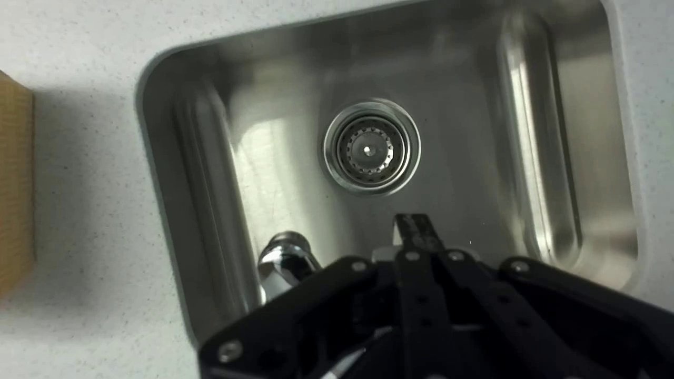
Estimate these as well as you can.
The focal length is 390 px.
Give me the depth of the surface at (42,308). Measure in inches. Just the number.
12.6

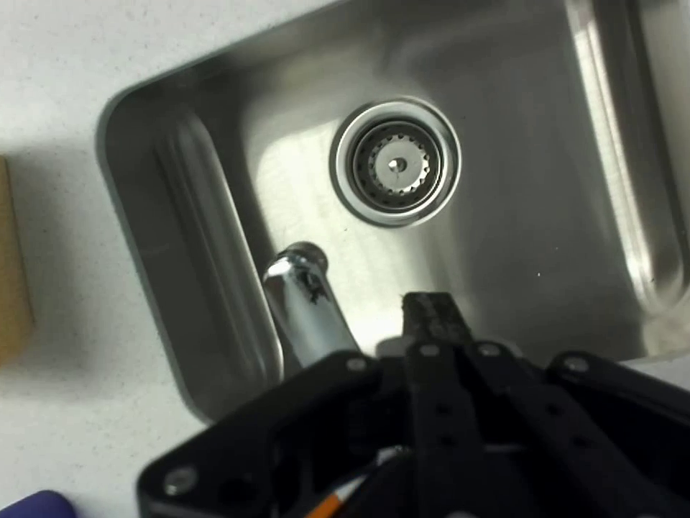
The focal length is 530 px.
Give me the depth of the surface at (185,403). Measure in inches. Just the number.
16.1

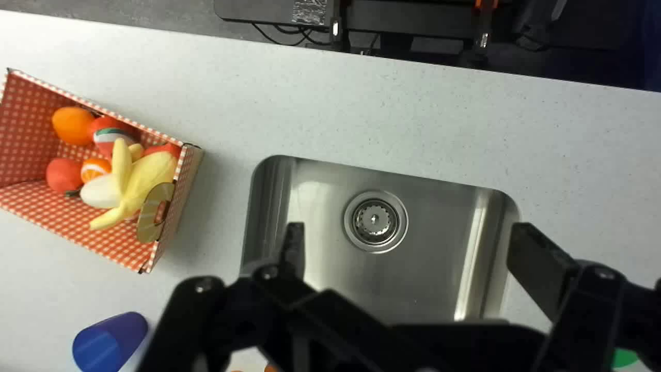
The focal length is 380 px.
Give me the depth of the surface at (336,207). Measure in inches. Just the number.
27.9

